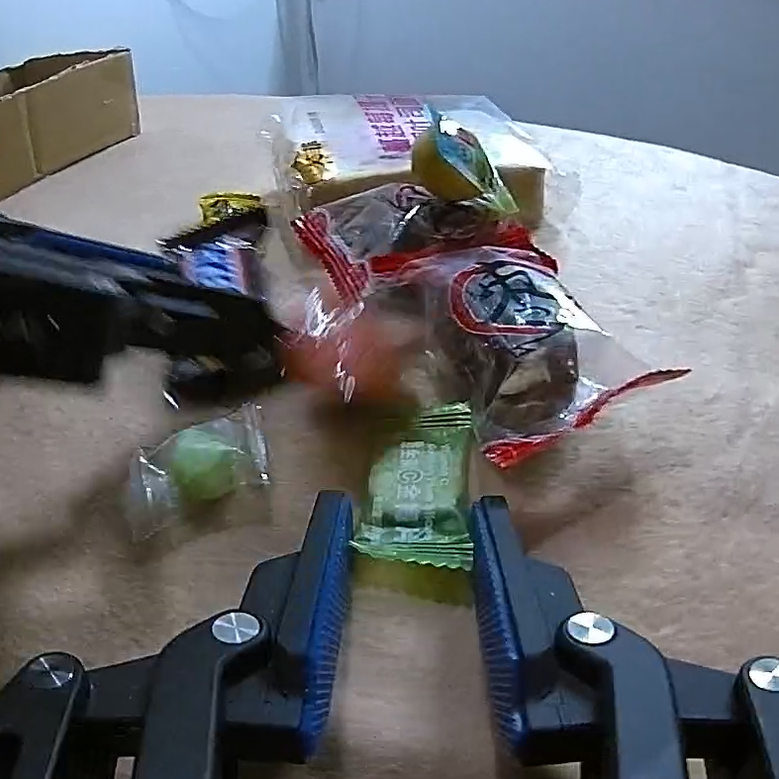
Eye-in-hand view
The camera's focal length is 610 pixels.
Which of these is tinier in real life, the green wafer packet at column 413, row 517 or the round green candy at column 204, row 463? round green candy
Which horizontal direction must the round green candy at column 204, row 463 itself travel to be centred in the picture? right
To end up at the green wafer packet at column 413, row 517, should the round green candy at column 204, row 463 be nudged left or right? right
